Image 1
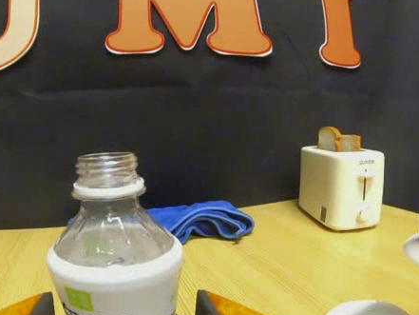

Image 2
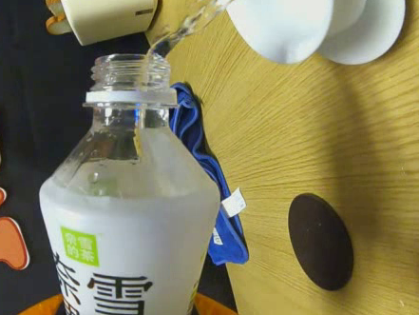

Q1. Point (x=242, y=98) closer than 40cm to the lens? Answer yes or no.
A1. yes

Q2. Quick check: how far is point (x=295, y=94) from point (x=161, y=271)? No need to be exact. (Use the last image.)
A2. 19cm

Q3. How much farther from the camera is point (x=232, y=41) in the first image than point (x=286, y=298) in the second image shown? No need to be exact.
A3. 27cm

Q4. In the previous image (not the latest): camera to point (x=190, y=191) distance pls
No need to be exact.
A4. 63cm

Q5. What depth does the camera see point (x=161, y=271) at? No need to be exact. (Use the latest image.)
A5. 8cm

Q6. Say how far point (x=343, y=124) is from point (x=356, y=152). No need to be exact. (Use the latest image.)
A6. 2cm

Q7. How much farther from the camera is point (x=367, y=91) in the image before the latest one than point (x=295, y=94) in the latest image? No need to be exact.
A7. 45cm

